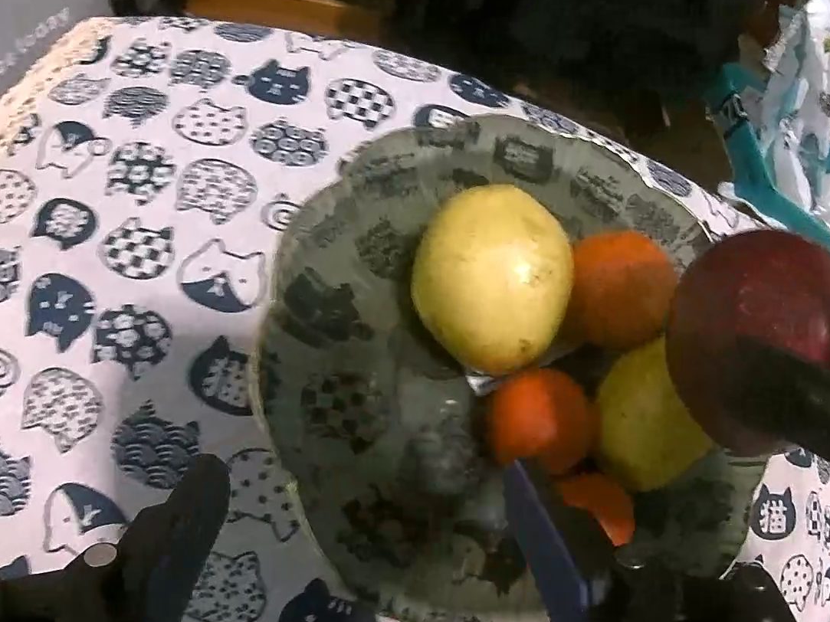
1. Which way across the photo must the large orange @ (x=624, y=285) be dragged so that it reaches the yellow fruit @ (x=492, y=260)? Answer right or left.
Left.
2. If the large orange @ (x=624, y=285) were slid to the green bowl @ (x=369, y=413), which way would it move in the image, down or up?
Down.
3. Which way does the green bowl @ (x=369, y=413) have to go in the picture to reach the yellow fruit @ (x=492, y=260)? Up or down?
Up.
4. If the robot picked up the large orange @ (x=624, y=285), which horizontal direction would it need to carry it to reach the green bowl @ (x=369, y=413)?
Left.
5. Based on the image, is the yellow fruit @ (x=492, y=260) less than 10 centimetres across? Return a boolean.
True
